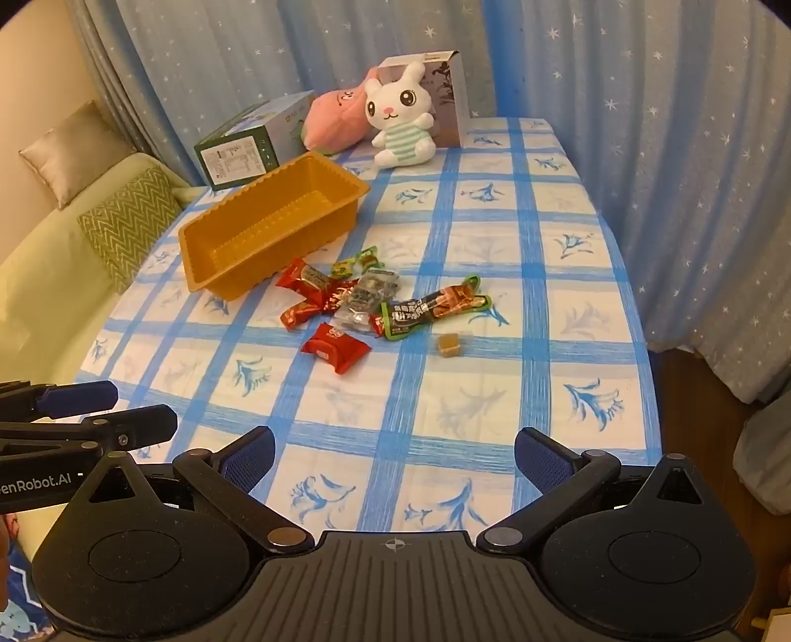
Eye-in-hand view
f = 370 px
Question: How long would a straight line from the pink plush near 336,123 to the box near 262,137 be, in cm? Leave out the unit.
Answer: 15.1

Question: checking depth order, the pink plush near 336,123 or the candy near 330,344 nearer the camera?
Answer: candy

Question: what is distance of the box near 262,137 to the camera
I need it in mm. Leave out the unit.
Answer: 620

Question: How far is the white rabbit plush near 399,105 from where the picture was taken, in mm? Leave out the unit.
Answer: 525

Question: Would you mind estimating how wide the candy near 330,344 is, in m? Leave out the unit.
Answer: 0.033

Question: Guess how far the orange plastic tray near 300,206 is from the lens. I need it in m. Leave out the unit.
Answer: 0.587

